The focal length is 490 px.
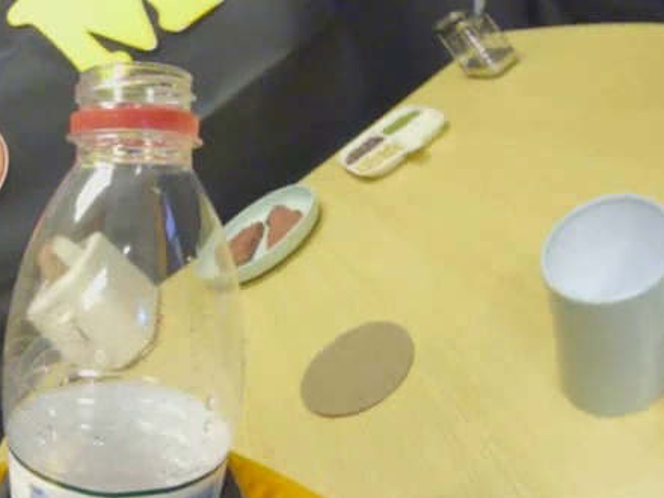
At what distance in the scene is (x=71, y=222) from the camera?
9.0 cm

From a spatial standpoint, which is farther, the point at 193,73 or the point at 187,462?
the point at 193,73

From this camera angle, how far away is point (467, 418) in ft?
0.985

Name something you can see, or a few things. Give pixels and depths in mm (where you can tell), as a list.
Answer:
- cup [614,307]
- tan table [531,465]
- bottle [119,359]: 88 mm
- coaster [358,368]: 393 mm

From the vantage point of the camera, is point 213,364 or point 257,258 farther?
point 257,258

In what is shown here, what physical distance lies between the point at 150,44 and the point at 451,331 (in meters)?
0.717

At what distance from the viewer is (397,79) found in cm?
89.3

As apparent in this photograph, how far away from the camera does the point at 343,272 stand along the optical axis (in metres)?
0.536

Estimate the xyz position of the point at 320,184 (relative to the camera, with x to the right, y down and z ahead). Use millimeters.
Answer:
(-14, -113, 779)

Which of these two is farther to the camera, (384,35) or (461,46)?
(384,35)

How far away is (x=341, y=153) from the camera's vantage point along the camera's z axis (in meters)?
0.804

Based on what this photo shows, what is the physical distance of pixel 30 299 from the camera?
0.284 feet

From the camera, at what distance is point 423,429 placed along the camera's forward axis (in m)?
0.310

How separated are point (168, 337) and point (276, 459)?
0.290 meters

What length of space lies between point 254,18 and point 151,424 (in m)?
0.868

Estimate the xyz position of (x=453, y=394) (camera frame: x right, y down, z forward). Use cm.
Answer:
(9.2, 10.8, 32.5)

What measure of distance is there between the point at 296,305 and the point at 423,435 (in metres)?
0.251

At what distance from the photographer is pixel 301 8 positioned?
0.810m
